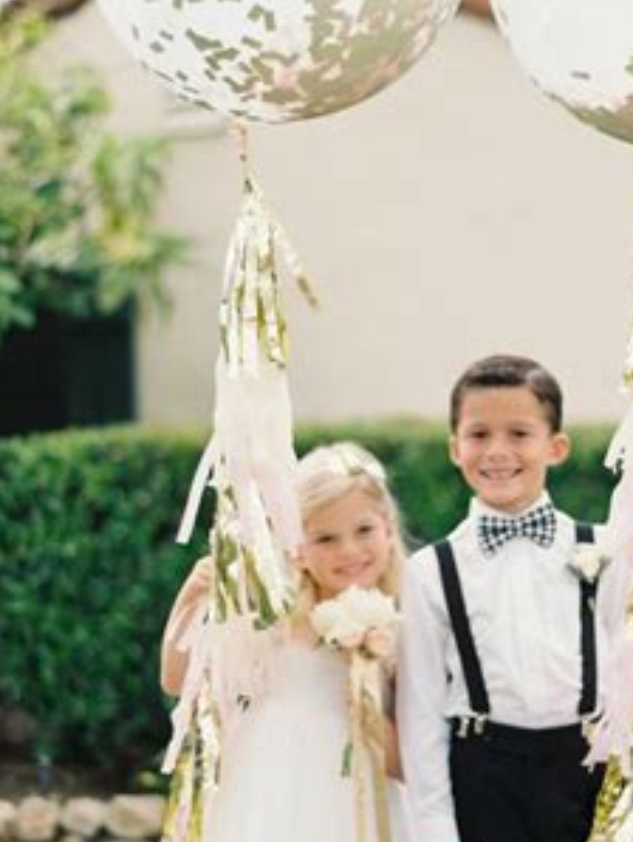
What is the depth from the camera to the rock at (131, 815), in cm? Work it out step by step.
Opposite edges: (104, 817), (163, 817)
Actual size across the view ≈ 20.2 cm
Apparent size = 163 − 104 = 59 px
Focal length ≈ 2260 px
Distance = focal length × actual size / apparent size = 2260 × 20.2 / 59 = 773.8 cm
